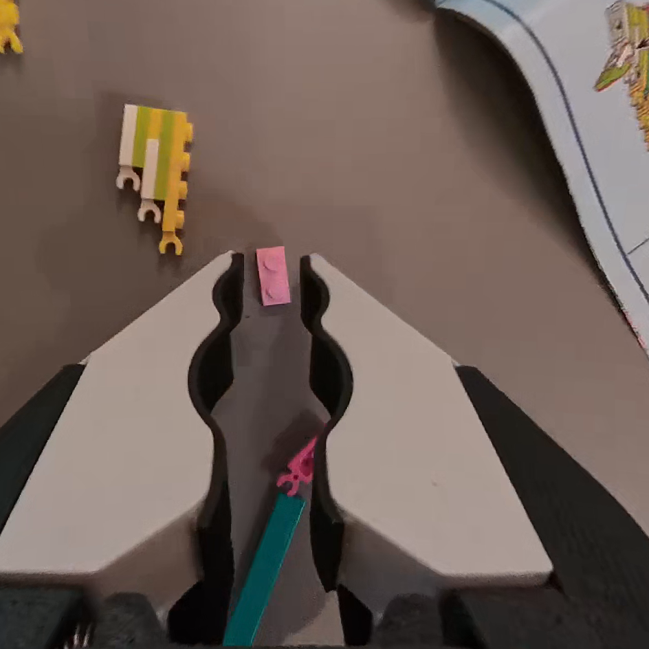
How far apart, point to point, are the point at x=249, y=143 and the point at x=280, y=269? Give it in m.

0.037 m

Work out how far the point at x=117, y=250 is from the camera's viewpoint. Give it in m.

0.149 m

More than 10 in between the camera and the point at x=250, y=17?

Nope

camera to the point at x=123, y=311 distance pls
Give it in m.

0.150 m

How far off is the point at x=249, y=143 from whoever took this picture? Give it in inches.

6.1 in

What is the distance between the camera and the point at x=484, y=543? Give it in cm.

7.0 cm

